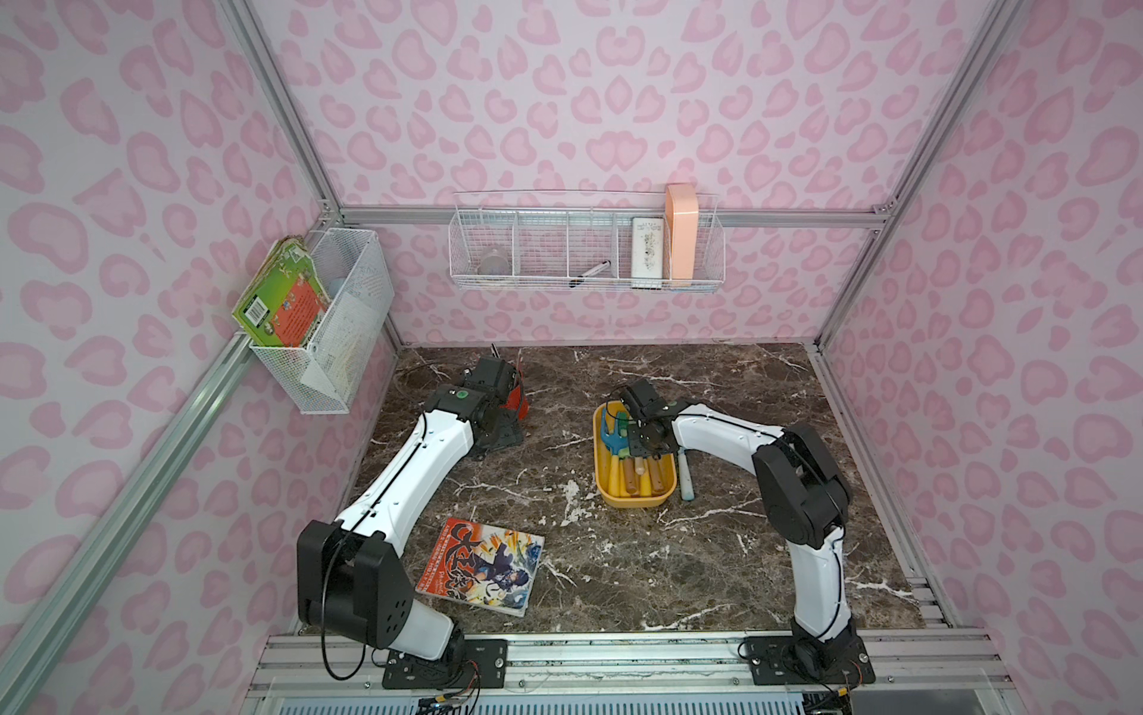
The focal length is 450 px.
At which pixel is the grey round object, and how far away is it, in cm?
(494, 264), 99.0 cm
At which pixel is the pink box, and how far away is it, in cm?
(681, 202), 83.1 cm
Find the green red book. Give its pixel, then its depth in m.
(284, 302), 0.735 m
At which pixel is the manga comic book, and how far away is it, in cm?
(481, 565), 84.7 cm
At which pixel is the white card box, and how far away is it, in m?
(647, 232), 0.935 m
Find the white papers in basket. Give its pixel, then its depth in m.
(347, 333), 0.876 m
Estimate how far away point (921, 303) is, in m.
0.928
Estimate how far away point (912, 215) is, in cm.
93.8
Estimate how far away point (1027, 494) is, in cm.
71.5
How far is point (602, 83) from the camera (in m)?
0.806
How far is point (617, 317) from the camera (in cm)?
121.7
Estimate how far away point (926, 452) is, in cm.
92.1
